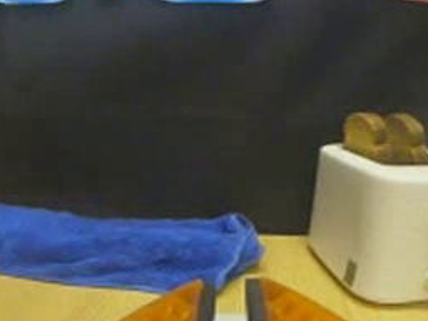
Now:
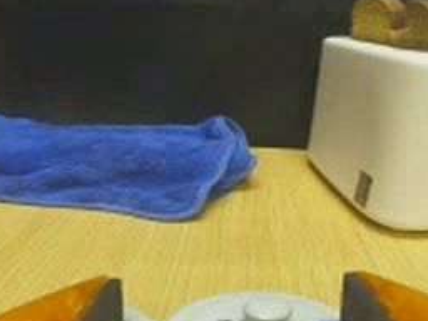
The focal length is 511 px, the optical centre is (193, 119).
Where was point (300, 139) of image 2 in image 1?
[302, 227]
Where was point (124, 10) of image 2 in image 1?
[150, 122]
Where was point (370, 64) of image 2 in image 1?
[354, 175]
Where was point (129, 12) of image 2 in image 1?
[155, 123]
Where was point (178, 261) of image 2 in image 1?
out of view
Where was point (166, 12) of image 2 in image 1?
[186, 123]
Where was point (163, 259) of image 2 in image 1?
out of view
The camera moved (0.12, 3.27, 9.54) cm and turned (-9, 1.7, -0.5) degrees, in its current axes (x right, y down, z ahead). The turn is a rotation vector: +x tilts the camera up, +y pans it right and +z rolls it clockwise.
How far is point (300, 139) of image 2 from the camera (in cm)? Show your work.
Match in image 1: (302, 227)
Lens distortion: too large to triangulate
Depth ~ 53.1 cm
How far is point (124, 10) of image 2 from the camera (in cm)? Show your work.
Match in image 1: (150, 122)
Lens distortion: too large to triangulate
Depth ~ 49.9 cm
